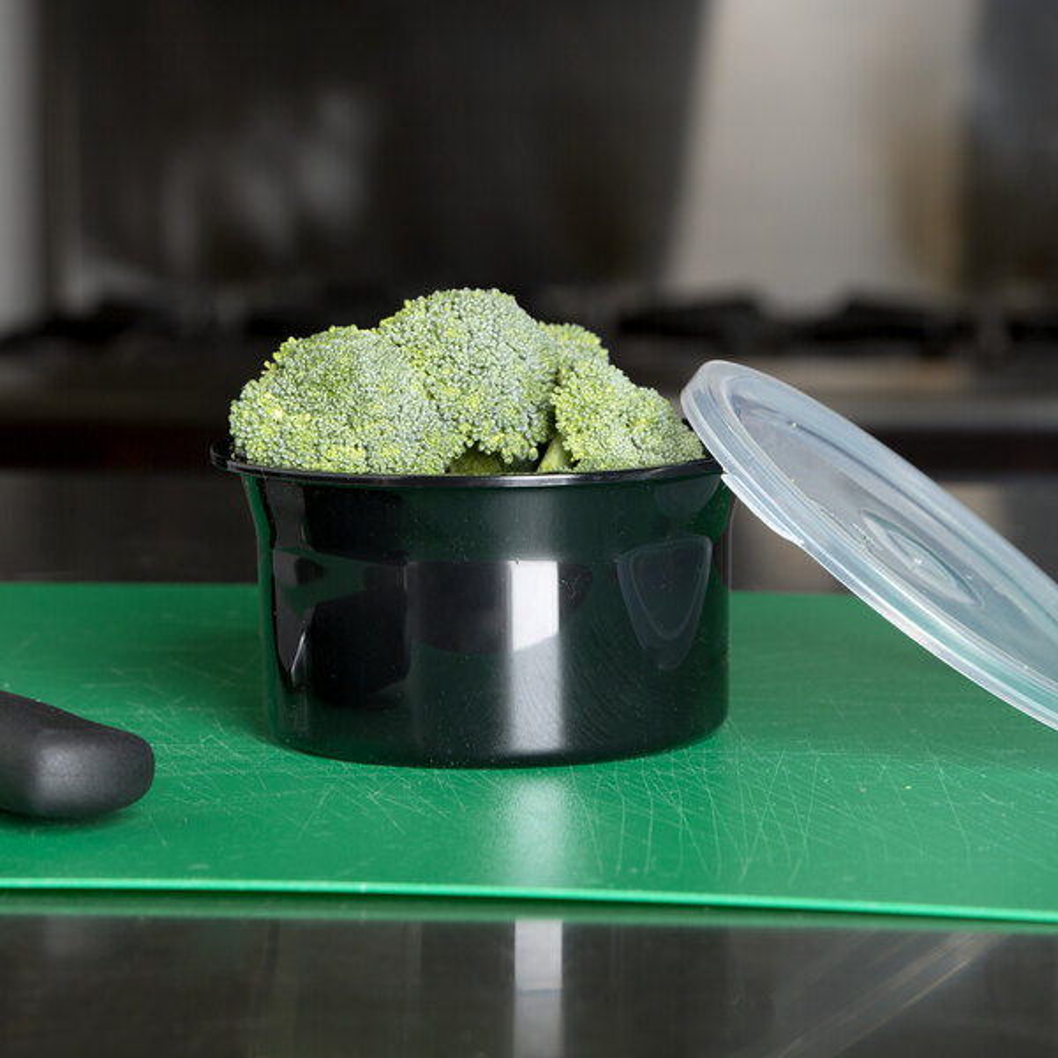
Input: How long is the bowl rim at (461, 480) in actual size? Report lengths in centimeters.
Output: 13 cm.
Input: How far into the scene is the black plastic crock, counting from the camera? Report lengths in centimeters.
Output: 66 cm.
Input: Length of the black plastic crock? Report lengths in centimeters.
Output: 12 cm.
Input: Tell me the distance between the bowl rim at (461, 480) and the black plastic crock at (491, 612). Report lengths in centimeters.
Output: 4 cm.
